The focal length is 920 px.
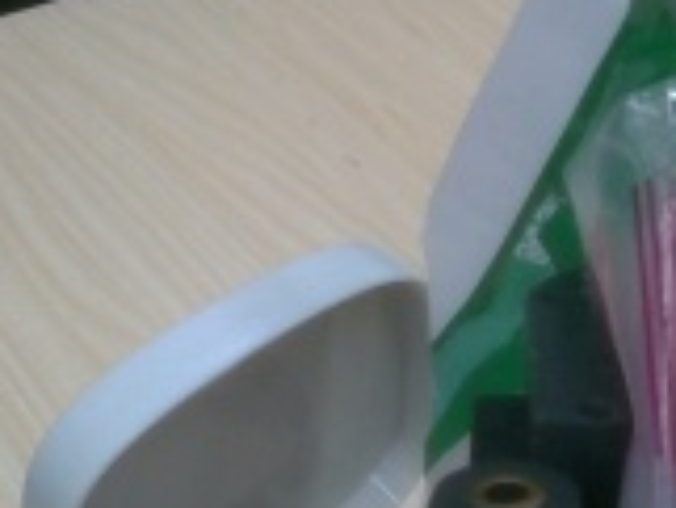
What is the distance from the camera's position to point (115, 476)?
12.6 centimetres

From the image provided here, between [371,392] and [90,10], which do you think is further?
[90,10]

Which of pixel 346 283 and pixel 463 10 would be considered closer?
pixel 346 283

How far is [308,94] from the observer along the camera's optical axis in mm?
461

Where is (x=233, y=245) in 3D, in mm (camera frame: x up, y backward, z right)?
(3, -392, -41)

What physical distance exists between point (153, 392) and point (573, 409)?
66 millimetres

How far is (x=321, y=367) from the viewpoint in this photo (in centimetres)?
15.1

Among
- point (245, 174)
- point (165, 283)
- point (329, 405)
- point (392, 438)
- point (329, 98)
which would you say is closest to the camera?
point (329, 405)

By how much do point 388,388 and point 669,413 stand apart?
10.8cm

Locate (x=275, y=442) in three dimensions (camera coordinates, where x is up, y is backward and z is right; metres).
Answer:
(-0.032, -0.159, -0.010)

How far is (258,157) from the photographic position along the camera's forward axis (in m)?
0.429

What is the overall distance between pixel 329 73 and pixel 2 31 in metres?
0.160

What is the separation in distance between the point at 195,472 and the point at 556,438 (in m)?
0.080

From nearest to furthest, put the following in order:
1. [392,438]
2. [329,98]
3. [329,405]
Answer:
[329,405] → [392,438] → [329,98]

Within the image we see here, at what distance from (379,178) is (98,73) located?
0.149m

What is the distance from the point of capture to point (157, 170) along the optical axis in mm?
422

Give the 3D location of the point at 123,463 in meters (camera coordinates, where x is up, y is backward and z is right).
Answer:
(-0.028, -0.126, -0.027)

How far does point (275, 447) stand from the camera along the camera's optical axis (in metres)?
0.160

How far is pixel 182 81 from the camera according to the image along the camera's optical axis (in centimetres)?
46.6

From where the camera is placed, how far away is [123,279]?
0.379 metres

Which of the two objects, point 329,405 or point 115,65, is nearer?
point 329,405

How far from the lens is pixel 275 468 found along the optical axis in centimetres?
16.4

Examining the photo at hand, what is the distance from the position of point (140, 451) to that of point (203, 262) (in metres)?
0.260
